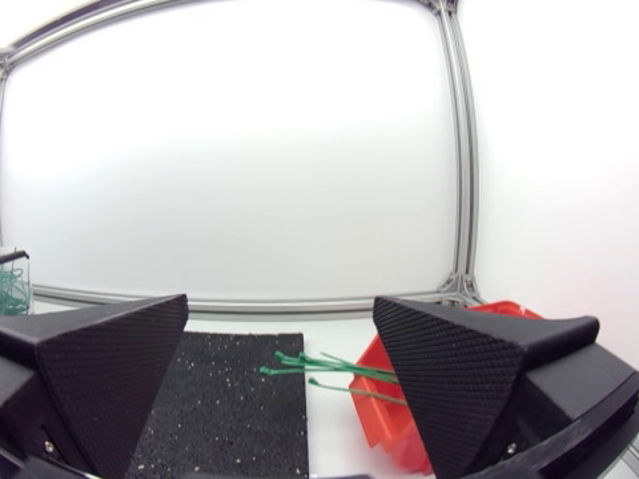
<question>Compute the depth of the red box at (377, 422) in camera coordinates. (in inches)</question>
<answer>9.6 inches.</answer>
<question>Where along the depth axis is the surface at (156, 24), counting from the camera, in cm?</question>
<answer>51.0 centimetres.</answer>
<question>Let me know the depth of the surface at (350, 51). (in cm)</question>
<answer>56.7 centimetres.</answer>
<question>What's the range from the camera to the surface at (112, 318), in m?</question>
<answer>0.062 metres.</answer>
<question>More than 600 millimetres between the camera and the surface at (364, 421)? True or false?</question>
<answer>False.</answer>
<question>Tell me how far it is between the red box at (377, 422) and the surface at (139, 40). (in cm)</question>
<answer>85.4 centimetres.</answer>
